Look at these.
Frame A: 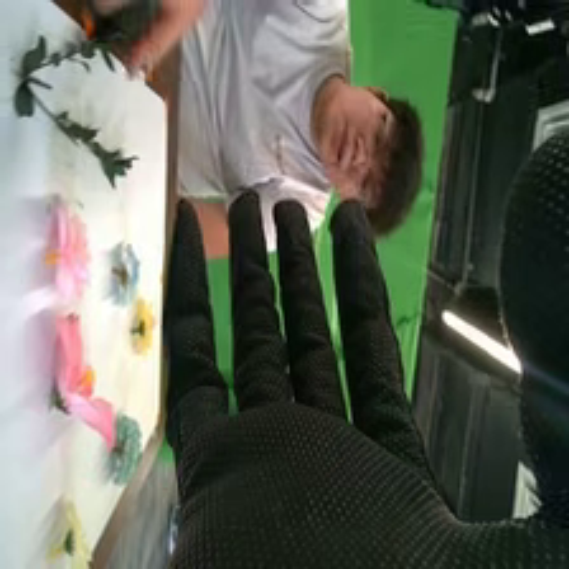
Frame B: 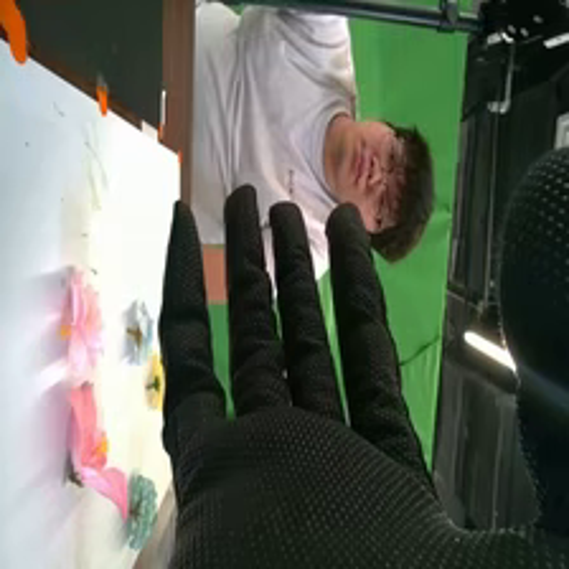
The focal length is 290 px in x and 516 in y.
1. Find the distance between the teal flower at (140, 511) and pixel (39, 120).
237 millimeters.
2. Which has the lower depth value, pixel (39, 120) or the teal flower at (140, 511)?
Pixel (39, 120).
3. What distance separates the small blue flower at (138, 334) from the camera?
309 millimeters.
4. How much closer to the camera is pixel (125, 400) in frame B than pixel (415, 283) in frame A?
1266 millimeters.
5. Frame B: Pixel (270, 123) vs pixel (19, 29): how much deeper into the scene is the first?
532 millimeters.
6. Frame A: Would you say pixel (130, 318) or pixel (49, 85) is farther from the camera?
Pixel (130, 318).
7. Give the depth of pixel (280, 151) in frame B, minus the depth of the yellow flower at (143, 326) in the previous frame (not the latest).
351 millimeters.
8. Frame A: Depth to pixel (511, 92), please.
2339 millimeters.
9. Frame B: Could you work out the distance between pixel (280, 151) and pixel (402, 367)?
1125 millimeters.
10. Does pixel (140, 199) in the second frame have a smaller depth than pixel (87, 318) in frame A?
No.
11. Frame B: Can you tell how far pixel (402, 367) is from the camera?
1535 millimeters.
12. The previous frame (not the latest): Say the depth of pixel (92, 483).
286 millimeters.
